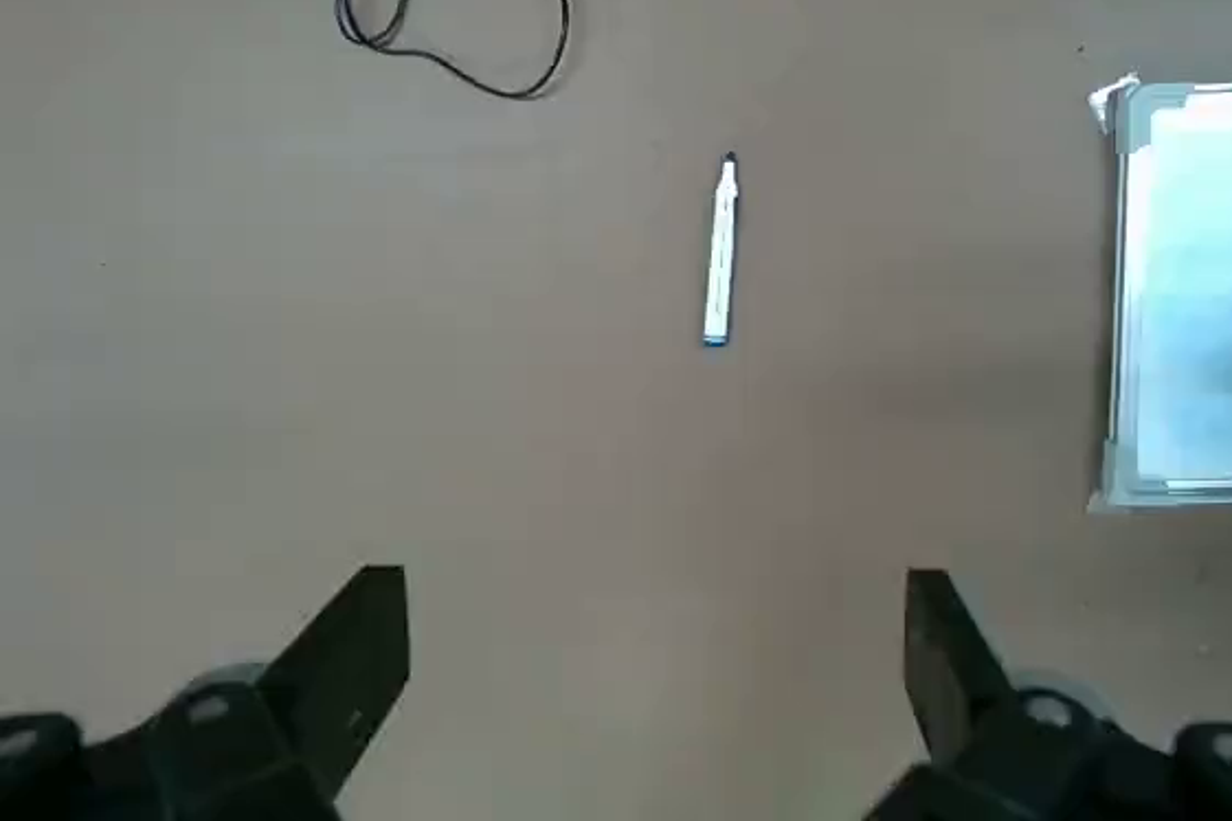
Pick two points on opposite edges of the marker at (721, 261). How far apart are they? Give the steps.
True size: about 13.7 cm
Endpoints: (715, 346), (729, 151)
Size in pixels = sqrt((729 - 715)^2 + (346 - 151)^2) = 196 px
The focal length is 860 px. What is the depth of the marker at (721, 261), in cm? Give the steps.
Distance from the camera = focal length * true size / size in pixels = 860 * 13.7 / 196 = 60.1 cm
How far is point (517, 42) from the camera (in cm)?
59.5
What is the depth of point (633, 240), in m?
0.61
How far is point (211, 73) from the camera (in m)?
0.61
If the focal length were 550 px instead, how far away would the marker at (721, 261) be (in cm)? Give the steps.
Distance from the camera = focal length * true size / size in pixels = 550 * 13.7 / 196 = 38.4 cm
